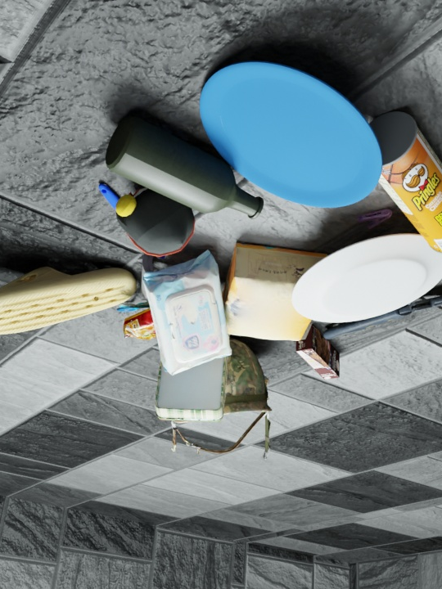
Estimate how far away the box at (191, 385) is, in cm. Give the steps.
Edge pixels: (156, 389), (224, 389)
True size ≈ 11.6 cm
Size in pixels = 224 − 156 = 68 px
Focal length ≈ 750 px
Depth = focal length × true size ÷ size in pixels = 750 × 11.6 ÷ 68 = 127.9 cm
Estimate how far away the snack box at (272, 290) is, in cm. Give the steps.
Edge pixels: (277, 247), (264, 340)
True size ≈ 15.0 cm
Size in pixels = √((277 − 264)² + (340 − 247)²) = 94 px
Depth = focal length × true size ÷ size in pixels = 750 × 15.0 ÷ 94 = 119.7 cm
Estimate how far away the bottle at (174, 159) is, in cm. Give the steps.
Edge pixels: (111, 136), (263, 207)
True size ≈ 20.9 cm
Size in pixels = √((263 − 111)² + (207 − 136)²) = 168 px
Depth = focal length × true size ÷ size in pixels = 750 × 20.9 ÷ 168 = 93.3 cm
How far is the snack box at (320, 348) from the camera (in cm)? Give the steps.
Edge pixels: (302, 339), (338, 376)
True size ≈ 9.8 cm
Size in pixels = √((338 − 302)² + (376 − 339)²) = 52 px
Depth = focal length × true size ÷ size in pixels = 750 × 9.8 ÷ 52 = 141.3 cm
